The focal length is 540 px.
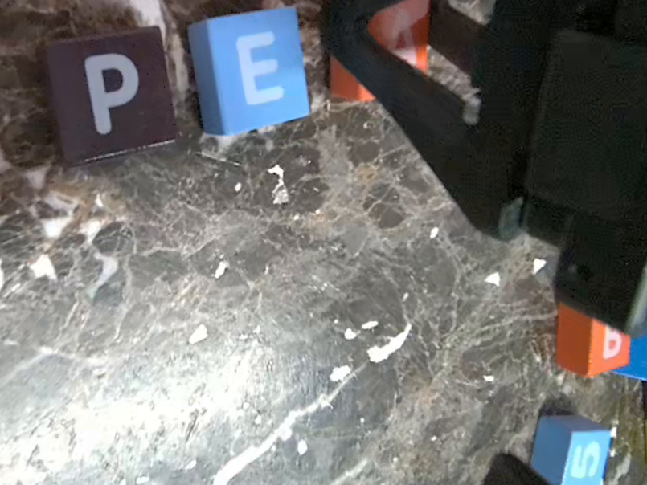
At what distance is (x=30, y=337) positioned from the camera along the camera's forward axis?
13.6 cm

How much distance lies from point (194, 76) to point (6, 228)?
0.07 m

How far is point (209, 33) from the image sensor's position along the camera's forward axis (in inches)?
5.34

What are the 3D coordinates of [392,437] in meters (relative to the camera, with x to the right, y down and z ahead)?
(0.024, 0.069, 0.226)

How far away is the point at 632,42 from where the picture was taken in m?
0.09

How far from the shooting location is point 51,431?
0.475 feet

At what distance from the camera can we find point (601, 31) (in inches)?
3.56

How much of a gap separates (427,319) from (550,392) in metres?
0.09

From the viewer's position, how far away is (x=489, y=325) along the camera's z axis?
0.820ft

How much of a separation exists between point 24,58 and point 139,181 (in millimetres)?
43

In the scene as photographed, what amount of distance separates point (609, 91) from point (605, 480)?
28.9 cm

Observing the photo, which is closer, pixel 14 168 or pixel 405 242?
pixel 14 168

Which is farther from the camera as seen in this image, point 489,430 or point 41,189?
point 489,430

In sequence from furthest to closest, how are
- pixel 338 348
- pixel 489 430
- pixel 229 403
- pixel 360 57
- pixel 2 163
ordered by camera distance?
pixel 489 430, pixel 338 348, pixel 229 403, pixel 360 57, pixel 2 163

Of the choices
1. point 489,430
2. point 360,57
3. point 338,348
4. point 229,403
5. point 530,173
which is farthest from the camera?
point 489,430

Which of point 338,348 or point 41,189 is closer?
point 41,189

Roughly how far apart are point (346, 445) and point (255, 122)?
12.2 centimetres

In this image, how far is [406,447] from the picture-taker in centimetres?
23.2

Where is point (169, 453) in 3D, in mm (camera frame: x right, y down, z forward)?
(-49, 61, 168)

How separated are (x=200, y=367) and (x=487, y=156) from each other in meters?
0.10

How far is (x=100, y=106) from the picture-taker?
0.399ft

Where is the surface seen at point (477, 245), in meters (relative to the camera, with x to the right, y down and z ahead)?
(0.059, 0.000, 0.237)

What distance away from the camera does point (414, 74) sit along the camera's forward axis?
0.454 ft
